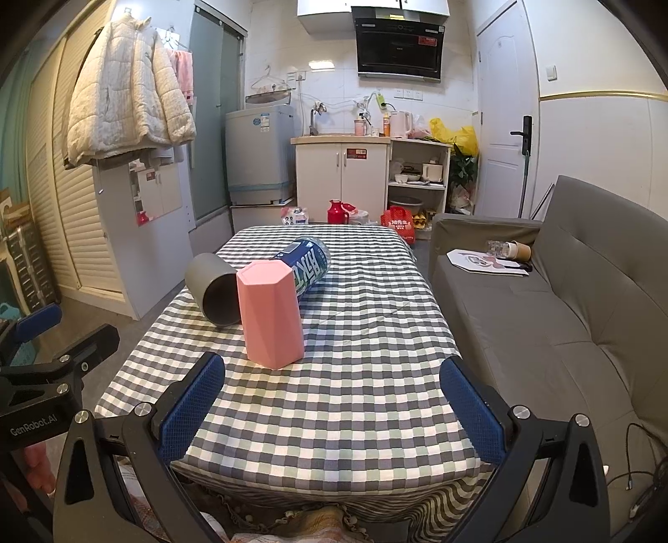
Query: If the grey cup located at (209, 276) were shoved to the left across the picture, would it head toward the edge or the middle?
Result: the edge
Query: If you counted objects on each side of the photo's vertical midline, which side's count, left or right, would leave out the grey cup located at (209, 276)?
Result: right
